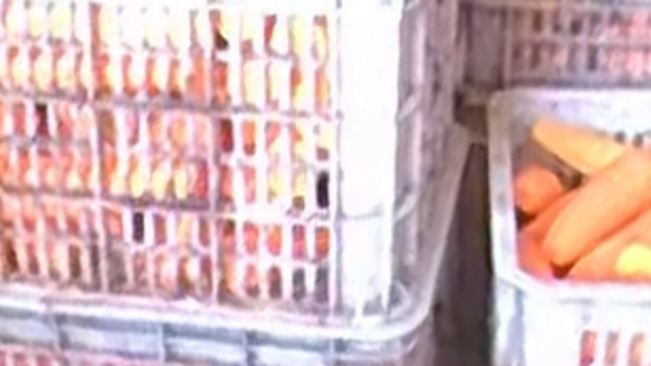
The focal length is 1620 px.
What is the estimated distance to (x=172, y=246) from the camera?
1128mm

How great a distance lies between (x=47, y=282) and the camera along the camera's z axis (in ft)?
3.823

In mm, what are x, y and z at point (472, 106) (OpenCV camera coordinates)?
(127, -66, 1419)

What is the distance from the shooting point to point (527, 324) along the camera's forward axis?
1162mm

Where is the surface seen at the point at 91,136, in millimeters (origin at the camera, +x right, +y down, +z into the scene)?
(-159, -32, 1094)

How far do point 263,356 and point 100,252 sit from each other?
13.7cm

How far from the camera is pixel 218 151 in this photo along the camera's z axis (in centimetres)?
108.0

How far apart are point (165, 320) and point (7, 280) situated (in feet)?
0.393

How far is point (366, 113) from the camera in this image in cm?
105.0

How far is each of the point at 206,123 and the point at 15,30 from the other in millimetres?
141

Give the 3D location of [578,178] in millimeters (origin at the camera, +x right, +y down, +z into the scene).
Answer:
(221, -4, 1441)

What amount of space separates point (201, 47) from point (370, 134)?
12.4cm

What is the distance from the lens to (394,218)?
1099 millimetres

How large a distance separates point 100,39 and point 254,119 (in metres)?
0.114

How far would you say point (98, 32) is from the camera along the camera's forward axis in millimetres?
1053

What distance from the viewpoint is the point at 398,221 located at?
3.667 feet

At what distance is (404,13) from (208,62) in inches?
5.27

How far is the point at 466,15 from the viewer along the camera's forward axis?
4.534 feet
